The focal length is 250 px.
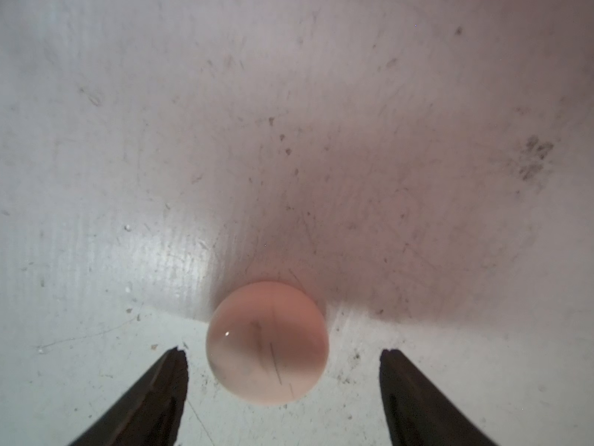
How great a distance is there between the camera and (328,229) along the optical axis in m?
0.100

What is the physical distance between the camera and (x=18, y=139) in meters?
0.087

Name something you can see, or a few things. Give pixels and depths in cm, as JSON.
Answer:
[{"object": "white table", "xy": [98, 155], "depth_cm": 8.9}, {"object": "pale pink earphone case", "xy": [267, 343], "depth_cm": 9.2}]

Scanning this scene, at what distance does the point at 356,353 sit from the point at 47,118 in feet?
0.495

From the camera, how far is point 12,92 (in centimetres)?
8.2

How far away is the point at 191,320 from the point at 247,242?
0.045m

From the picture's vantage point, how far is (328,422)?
13.1 centimetres

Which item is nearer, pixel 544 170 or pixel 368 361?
pixel 544 170

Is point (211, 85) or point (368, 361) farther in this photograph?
point (368, 361)

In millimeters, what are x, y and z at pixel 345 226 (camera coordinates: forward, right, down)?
(99, 19, 1)

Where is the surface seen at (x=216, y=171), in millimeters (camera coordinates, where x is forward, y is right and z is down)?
(92, -30, -18)

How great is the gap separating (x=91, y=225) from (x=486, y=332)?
17.5 centimetres

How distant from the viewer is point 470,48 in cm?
8.2

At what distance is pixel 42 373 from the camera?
11.9cm

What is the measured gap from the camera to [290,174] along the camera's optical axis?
9.3cm

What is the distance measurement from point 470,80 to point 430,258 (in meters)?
0.061

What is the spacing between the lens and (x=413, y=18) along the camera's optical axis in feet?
0.261
